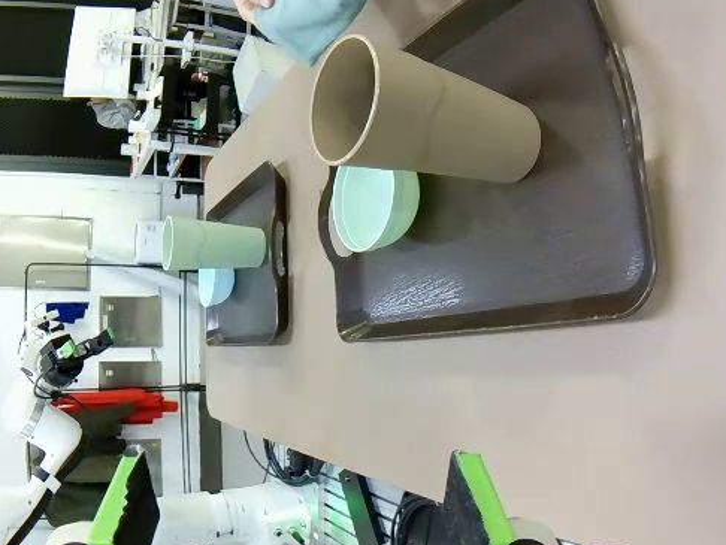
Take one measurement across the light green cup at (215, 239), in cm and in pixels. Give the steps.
Actual size ≈ 7.0 cm
Opposite edges: (215, 223), (215, 268)
Apparent size = 268 - 223 = 45 px
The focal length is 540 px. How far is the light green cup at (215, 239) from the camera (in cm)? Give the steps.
Depth = focal length × actual size / apparent size = 540 × 7.0 / 45 = 84.0 cm
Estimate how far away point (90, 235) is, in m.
3.815
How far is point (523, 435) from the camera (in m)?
0.394
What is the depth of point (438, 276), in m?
0.483
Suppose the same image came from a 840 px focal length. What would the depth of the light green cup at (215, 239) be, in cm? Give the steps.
Depth = focal length × actual size / apparent size = 840 × 7.0 / 45 = 130.7 cm
